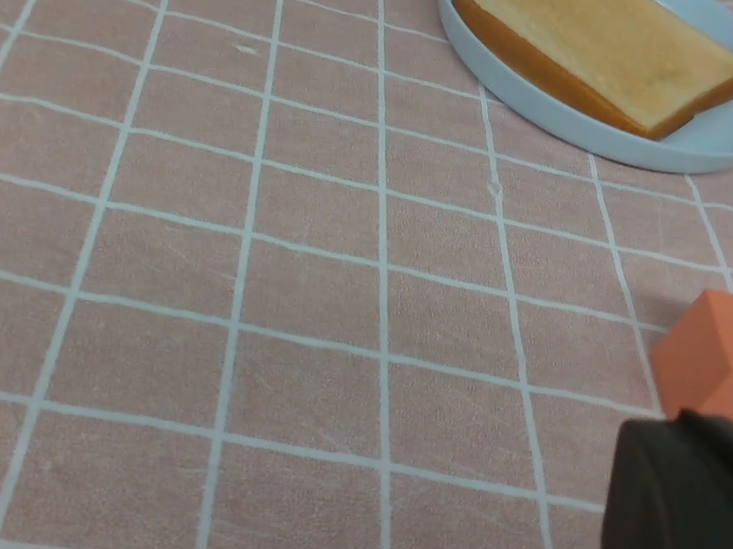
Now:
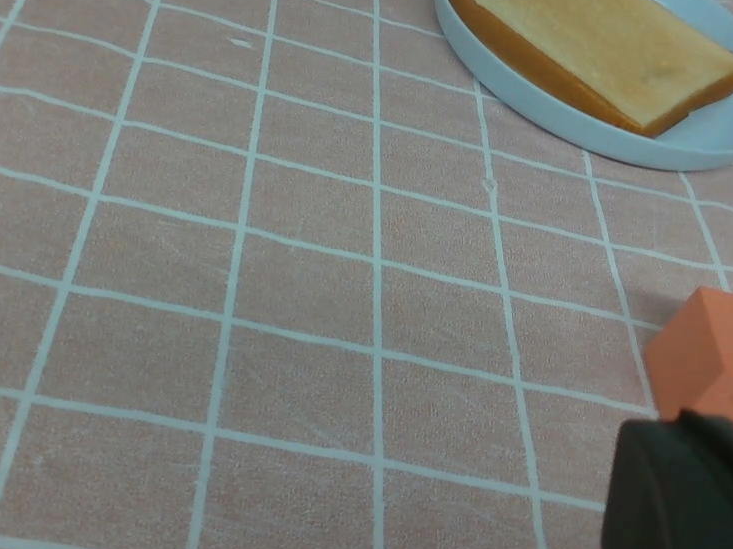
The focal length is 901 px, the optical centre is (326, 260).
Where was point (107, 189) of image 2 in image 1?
[114, 196]
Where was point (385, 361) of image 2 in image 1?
[391, 365]
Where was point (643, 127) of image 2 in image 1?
[648, 130]
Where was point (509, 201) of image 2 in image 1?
[514, 205]
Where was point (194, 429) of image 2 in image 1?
[202, 434]
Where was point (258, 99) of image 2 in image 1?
[264, 105]
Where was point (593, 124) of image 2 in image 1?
[598, 127]
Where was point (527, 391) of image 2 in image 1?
[533, 394]
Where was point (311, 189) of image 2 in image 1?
[317, 194]
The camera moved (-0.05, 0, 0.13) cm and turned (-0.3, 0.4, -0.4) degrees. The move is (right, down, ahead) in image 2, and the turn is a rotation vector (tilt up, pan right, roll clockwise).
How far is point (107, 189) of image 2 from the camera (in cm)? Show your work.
In image 1: (114, 196)
Lens distortion: small
Without the rotation = (114, 196) rotated by (0.3, -0.4, 0.4) degrees = (108, 190)
Disparity in x = 108 - 107 = 1 px, too small to triangulate
Depth ≈ 32.4 cm
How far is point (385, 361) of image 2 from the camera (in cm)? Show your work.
In image 1: (391, 365)
Lens distortion: small
Without the rotation = (391, 365) rotated by (0.3, -0.4, 0.4) degrees = (384, 361)
Disparity in x = 384 - 385 = -1 px, too small to triangulate
Depth ≈ 31.6 cm
